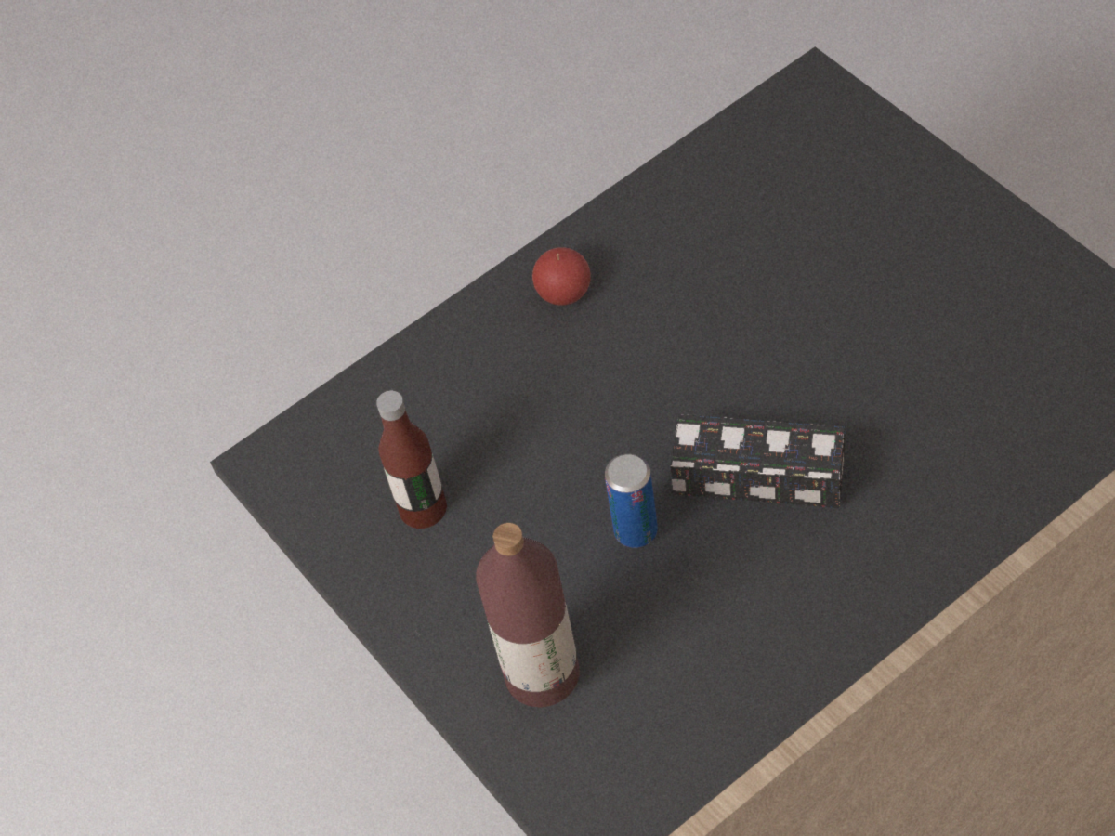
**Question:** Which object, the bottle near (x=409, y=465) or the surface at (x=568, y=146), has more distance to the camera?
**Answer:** the surface at (x=568, y=146)

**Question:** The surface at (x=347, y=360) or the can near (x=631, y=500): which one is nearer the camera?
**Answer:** the can near (x=631, y=500)

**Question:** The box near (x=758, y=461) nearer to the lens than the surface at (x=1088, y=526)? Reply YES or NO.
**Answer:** NO

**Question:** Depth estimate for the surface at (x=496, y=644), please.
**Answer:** 2.14 m

